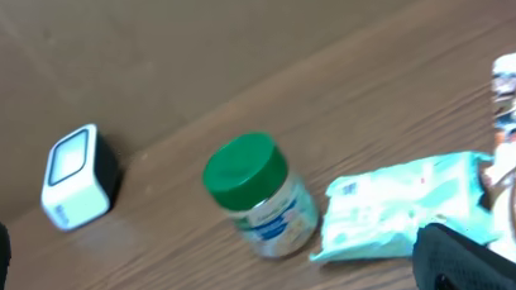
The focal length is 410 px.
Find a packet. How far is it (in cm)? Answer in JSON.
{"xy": [407, 195], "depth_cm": 28.4}
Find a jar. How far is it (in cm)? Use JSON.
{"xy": [262, 195], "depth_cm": 30.2}
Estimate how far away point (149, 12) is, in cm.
59.4
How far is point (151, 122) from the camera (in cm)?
67.5
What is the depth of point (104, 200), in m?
0.557
